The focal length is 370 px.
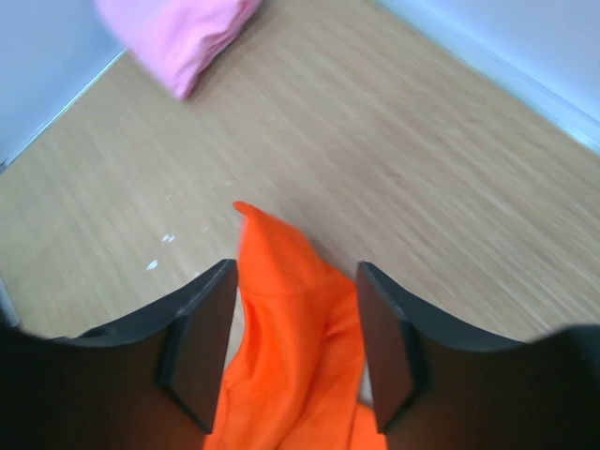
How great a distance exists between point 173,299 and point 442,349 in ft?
0.23

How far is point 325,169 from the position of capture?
18.43 inches

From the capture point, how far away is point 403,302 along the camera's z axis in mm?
99

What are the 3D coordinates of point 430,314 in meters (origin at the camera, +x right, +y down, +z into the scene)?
(0.032, 0.022, 0.090)

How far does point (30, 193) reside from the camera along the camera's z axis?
60.3cm

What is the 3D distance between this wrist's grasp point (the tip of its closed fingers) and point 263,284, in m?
0.26

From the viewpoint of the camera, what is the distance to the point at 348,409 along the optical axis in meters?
0.37

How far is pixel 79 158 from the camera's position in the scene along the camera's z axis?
0.59 meters

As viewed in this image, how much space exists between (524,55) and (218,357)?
1.534ft

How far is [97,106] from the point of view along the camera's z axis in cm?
60.8

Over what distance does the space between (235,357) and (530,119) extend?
0.43 meters

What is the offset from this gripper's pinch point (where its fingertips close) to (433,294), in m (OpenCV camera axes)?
(0.147, 0.058, 0.249)

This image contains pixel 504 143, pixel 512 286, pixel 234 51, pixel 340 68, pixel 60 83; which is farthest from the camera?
pixel 60 83

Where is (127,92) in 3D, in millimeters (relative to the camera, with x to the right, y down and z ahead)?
(-286, -217, 596)

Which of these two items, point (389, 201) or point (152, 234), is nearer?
point (389, 201)

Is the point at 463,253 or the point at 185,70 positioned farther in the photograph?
the point at 185,70

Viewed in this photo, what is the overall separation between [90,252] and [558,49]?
63.9 cm

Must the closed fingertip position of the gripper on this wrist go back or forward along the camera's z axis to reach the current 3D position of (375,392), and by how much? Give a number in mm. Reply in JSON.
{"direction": "back", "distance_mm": 36}

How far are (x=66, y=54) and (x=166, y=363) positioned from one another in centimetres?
75.0

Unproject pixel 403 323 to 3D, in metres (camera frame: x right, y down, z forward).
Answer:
(0.023, 0.023, 0.083)

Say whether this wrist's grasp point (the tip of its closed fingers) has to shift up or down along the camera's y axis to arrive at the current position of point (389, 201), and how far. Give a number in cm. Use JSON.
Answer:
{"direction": "up", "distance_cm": 4.6}

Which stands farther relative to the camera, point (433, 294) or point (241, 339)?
point (241, 339)

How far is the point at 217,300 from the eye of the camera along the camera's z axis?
0.12m

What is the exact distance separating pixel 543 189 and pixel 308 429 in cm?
35.7

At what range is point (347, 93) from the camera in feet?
1.59

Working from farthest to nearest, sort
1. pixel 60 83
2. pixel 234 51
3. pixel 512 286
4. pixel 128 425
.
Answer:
pixel 60 83
pixel 234 51
pixel 512 286
pixel 128 425

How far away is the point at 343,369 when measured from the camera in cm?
39.1
